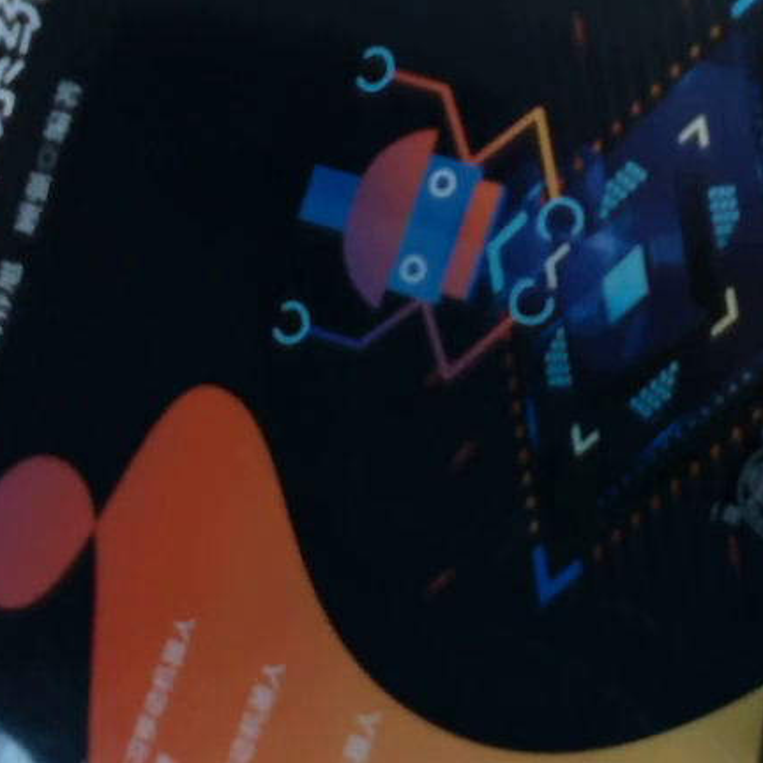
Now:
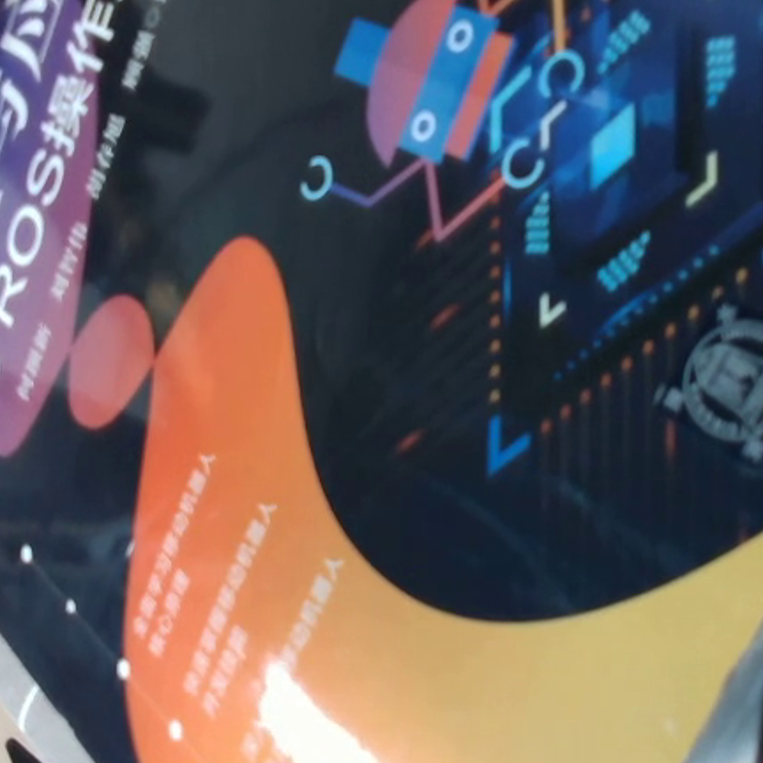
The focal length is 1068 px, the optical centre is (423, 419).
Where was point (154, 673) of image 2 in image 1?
out of view
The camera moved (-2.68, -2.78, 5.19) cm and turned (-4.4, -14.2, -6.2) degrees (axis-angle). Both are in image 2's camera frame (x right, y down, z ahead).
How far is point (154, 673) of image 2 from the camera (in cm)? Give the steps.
Match in image 1: out of view, so can't triangulate
Depth by eye ≈ 17.9 cm
